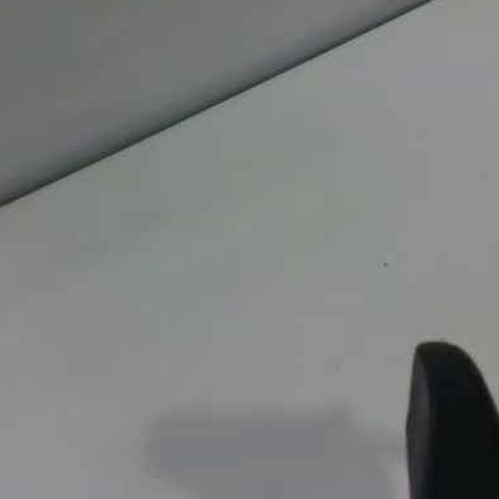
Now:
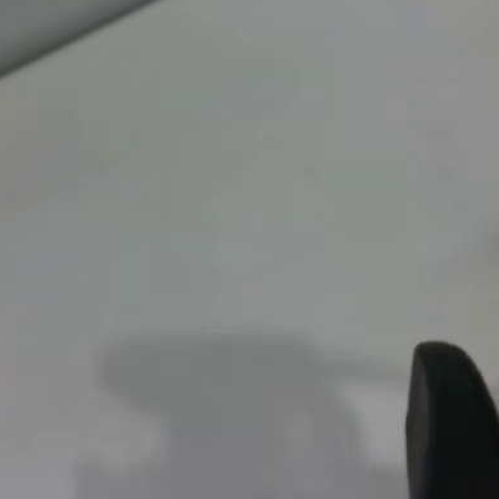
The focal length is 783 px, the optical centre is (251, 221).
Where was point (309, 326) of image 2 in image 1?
[380, 416]
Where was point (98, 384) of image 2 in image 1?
[170, 463]
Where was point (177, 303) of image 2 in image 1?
[250, 386]
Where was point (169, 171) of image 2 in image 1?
[247, 256]
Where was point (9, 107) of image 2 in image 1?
[99, 190]
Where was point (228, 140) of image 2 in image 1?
[304, 228]
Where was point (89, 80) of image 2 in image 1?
[174, 167]
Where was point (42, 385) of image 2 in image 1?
[117, 462]
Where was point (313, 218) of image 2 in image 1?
[386, 308]
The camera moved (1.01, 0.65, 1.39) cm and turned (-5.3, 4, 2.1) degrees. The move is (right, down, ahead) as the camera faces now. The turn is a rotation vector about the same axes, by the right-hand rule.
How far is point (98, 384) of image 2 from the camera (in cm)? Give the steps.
In image 1: (170, 463)
Lens distortion: small
With the camera's turn undone = (170, 463) rotated by (5.3, -4, -2.1) degrees = (124, 391)
Shift in x = 124 - 98 = 26 px
Pixels from centre = 124 - 251 = -127 px
Depth = (focal length * move right - pixels from centre * move ahead) / shift = (783 * 1.01 - (-127) * 1.39) / 26 = (790.83 - (-176.53)) / 26 = 967.36 / 26 = 37.2 cm
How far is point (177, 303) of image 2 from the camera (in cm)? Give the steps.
In image 1: (250, 386)
Lens distortion: small
With the camera's turn undone = (250, 386) rotated by (5.3, -4, -2.1) degrees = (200, 313)
Shift in x = 200 - 177 = 23 px
Pixels from centre = 200 - 251 = -51 px
Depth = (focal length * move right - pixels from centre * move ahead) / shift = (783 * 1.01 - (-51) * 1.39) / 23 = (790.83 - (-70.89)) / 23 = 861.72 / 23 = 37.5 cm
